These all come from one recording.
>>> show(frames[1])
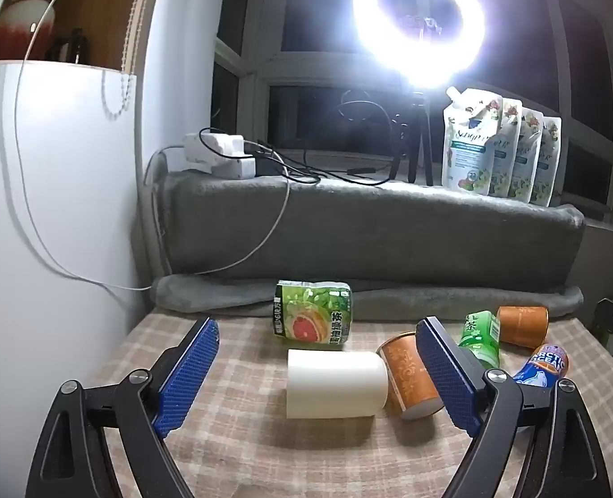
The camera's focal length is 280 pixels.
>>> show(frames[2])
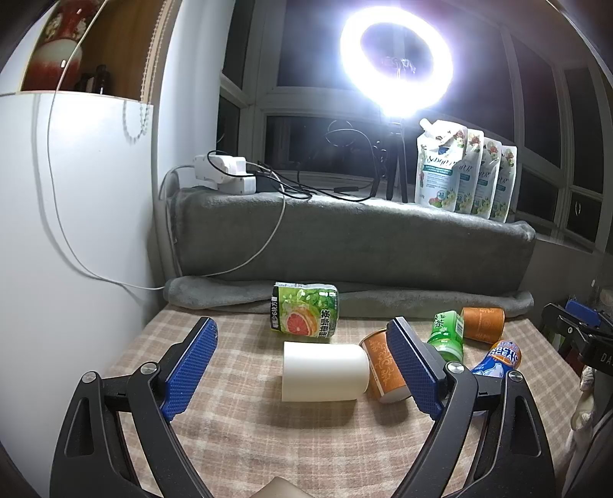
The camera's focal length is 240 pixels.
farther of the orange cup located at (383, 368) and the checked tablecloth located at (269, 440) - The orange cup.
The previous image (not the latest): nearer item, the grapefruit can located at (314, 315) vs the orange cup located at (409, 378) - The orange cup.
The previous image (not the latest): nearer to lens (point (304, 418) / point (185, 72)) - Point (304, 418).
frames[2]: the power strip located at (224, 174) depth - 384 mm.
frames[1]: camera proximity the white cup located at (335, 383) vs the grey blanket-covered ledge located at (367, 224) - The white cup.
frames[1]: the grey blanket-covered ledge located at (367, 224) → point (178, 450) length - 382 mm.
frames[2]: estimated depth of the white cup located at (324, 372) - 228 mm.
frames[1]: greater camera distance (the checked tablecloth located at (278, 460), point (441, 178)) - Point (441, 178).
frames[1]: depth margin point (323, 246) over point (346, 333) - 93 mm.
